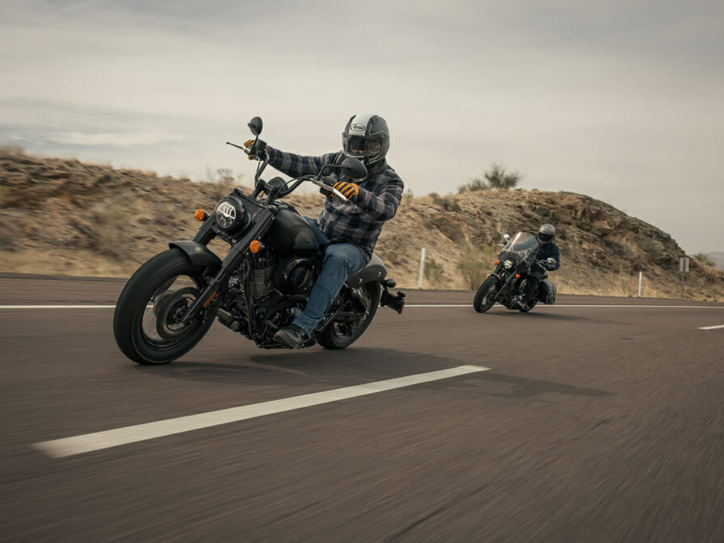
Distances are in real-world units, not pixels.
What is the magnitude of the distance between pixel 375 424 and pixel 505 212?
1566 inches

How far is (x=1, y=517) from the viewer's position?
1.99 m

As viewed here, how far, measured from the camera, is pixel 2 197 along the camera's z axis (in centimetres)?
1531

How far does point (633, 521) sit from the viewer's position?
8.00 ft

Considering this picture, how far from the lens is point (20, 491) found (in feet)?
7.23

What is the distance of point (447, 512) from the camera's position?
2389 millimetres

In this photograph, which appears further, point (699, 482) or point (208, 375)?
point (208, 375)

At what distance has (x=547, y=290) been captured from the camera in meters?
12.6

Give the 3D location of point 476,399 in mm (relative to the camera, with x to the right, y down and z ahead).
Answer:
(737, 828, 4359)

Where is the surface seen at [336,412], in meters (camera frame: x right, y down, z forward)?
(-0.14, 0.78, 3.69)

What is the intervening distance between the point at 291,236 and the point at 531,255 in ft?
26.8

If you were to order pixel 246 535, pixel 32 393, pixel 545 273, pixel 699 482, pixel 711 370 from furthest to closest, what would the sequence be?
pixel 545 273 > pixel 711 370 > pixel 32 393 > pixel 699 482 > pixel 246 535

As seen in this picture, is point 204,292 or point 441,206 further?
point 441,206

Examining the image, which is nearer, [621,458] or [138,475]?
[138,475]

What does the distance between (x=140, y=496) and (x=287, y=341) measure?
2407 mm

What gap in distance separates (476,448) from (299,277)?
6.91 ft

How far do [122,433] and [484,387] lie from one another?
106 inches

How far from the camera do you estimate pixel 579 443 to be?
348 cm

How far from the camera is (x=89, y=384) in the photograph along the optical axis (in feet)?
12.5

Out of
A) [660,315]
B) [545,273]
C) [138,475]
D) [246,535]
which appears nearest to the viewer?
[246,535]

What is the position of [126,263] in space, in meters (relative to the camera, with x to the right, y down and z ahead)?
(-5.50, -0.19, 15.55)

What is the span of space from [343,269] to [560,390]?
5.98 ft

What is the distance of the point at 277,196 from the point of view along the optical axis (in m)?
4.71
